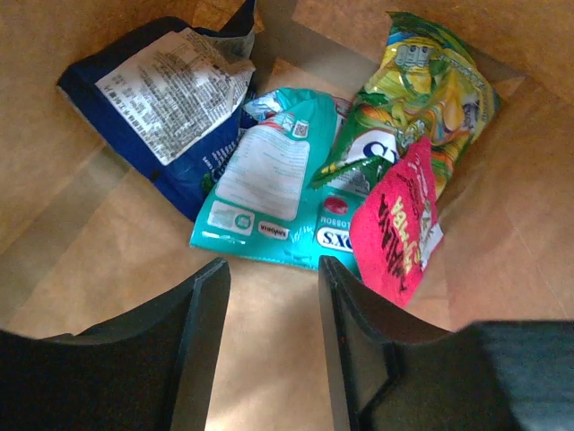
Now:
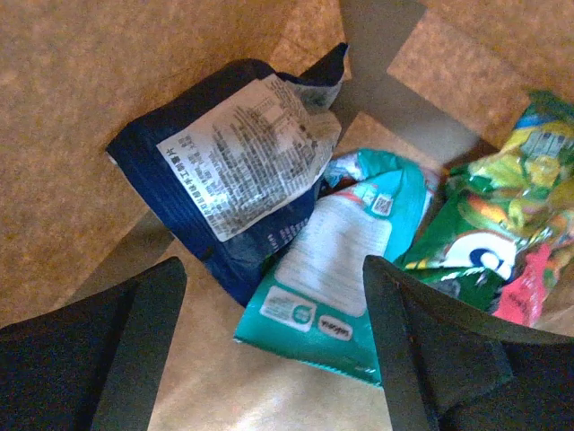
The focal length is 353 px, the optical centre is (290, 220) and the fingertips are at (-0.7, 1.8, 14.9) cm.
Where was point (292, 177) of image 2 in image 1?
[213, 107]
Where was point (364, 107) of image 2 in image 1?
[279, 53]
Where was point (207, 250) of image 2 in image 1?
[154, 173]
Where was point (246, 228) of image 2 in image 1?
[182, 152]
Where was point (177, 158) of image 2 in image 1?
[114, 93]
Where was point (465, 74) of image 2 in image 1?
[356, 11]
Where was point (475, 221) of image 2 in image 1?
[366, 123]
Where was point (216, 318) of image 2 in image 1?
[173, 232]
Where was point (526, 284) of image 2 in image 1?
[409, 165]
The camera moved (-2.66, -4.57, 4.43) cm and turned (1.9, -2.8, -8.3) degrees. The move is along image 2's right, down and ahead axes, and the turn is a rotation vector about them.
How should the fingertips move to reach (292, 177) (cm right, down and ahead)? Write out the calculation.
In image 1: (213, 107)
Lens distortion: small
Corrected for the turn = (213, 107) rotated by (-1.9, 2.8, 8.3) degrees = (247, 112)
Shift in y = 112 - 177 = -65 px
Pixels from centre = 112 - 220 = -108 px
Depth = (focal length * move down - pixels from centre * move ahead) / shift = (353 * (-4.57) - (-108) * 4.43) / (-65) = (-1613.21 - (-478.44)) / (-65) = -1134.77 / (-65) = 17.5 cm
Right of the camera = (x - centre x) * depth / focal length = (292 - 290) * 17.5 / 353 = 0.1 cm
Down from the camera = (y - centre y) * depth / focal length = (177 - 220) * 17.5 / 353 = -2.1 cm
From the fingertips = (right, down, depth) - fingertips = (0.1, -2.1, 17.5) - (-0.7, 1.8, 14.9) = (0.8, -3.9, 2.6) cm
Between the fingers? no
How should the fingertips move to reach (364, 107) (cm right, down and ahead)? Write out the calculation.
In image 1: (279, 53)
Lens distortion: small
Corrected for the turn = (279, 53) rotated by (-1.9, 2.8, 8.3) degrees = (319, 68)
Shift in x = 319 - 364 = -45 px
Pixels from centre = 319 - 290 = 29 px
Depth = (focal length * move right - pixels from centre * move ahead) / shift = (353 * (-2.66) - 29 * 4.43) / (-45) = (-938.98 - 128.47) / (-45) = -1067.45 / (-45) = 23.7 cm
Right of the camera = (x - centre x) * depth / focal length = (364 - 290) * 23.7 / 353 = 5.0 cm
Down from the camera = (y - centre y) * depth / focal length = (107 - 220) * 23.7 / 353 = -7.6 cm
From the fingertips = (right, down, depth) - fingertips = (5.0, -7.6, 23.7) - (-0.7, 1.8, 14.9) = (5.7, -9.4, 8.8) cm
Between the fingers? no
